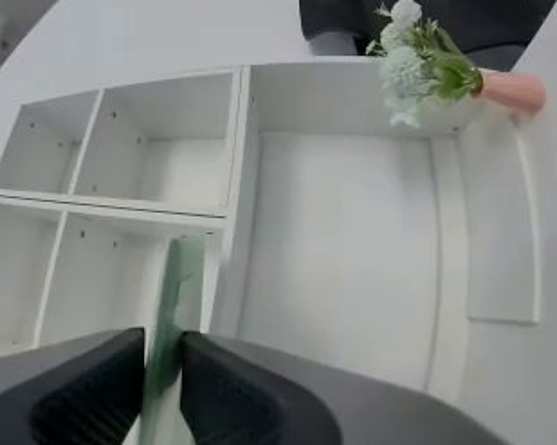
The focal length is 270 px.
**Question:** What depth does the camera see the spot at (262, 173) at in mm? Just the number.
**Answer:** 684

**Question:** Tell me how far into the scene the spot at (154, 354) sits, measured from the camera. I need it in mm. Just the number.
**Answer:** 92

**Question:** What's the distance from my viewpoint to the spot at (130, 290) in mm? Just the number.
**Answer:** 598

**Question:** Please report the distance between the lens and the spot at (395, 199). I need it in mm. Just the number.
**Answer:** 665

